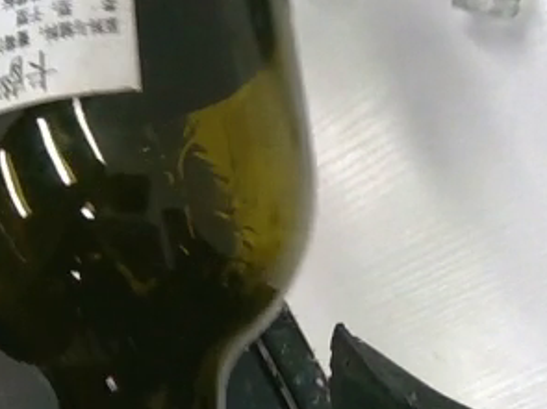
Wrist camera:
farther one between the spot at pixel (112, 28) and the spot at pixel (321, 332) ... spot at pixel (321, 332)
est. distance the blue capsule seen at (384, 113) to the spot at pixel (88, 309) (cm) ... not found
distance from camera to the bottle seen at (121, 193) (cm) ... 10
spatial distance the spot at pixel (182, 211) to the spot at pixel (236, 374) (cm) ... 35
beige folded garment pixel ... not in the image
